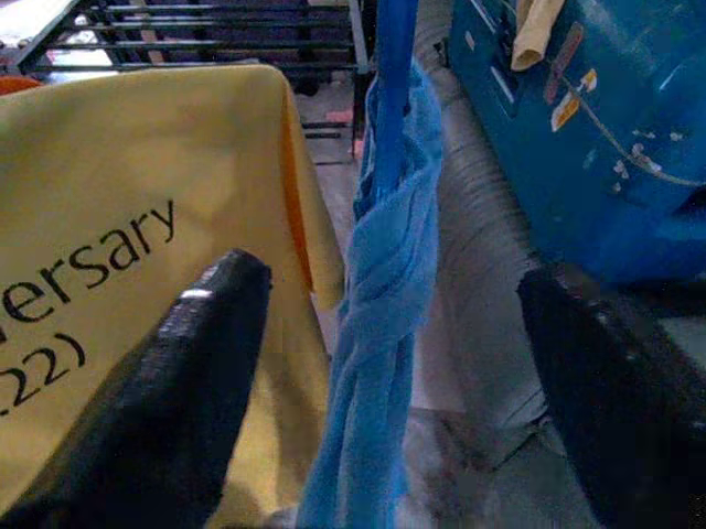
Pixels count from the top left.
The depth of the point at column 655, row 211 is 357 mm.
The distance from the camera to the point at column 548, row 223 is 482 mm.
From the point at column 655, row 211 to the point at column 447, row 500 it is 553 mm.
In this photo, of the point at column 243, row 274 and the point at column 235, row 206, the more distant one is the point at column 235, row 206.
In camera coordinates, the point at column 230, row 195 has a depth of 238 mm.
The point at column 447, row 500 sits 700 mm from the camera.
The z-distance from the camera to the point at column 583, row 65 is 407 mm.
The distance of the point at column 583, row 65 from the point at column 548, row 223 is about 158 mm.
